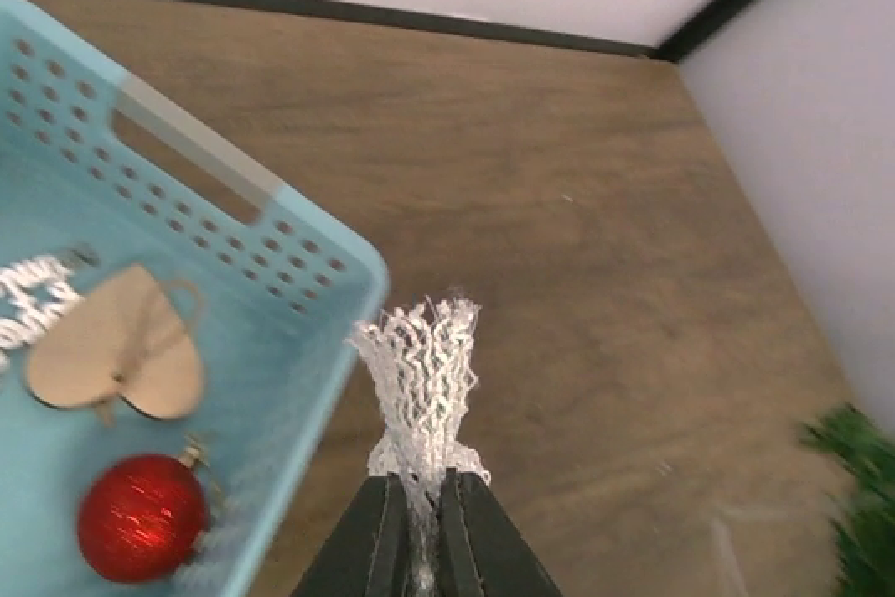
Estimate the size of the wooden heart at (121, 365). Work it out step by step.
Physical span ≈ 6.5 cm
Edge pixels: (64, 408), (183, 321)
Apparent span = sqrt((183 - 64)^2 + (408 - 321)^2) = 147 px
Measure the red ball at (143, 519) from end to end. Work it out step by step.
Physical span ≈ 4.7 cm
Edge pixels: (100, 477), (185, 561)
Apparent span = sqrt((185 - 100)^2 + (561 - 477)^2) = 120 px
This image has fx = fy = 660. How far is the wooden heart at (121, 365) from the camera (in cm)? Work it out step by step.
Distance = focal length * physical span / apparent span = 660 * 6.5 / 147 = 29.2 cm
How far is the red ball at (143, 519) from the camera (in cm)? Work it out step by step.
Distance = focal length * physical span / apparent span = 660 * 4.7 / 120 = 25.9 cm
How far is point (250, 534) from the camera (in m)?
0.230
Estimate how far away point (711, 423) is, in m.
0.525
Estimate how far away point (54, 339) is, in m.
0.290
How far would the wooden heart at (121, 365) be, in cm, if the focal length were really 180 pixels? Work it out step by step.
Distance = focal length * physical span / apparent span = 180 * 6.5 / 147 = 8.0 cm
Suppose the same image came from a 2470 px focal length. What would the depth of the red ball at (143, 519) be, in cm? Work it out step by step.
Distance = focal length * physical span / apparent span = 2470 * 4.7 / 120 = 96.7 cm
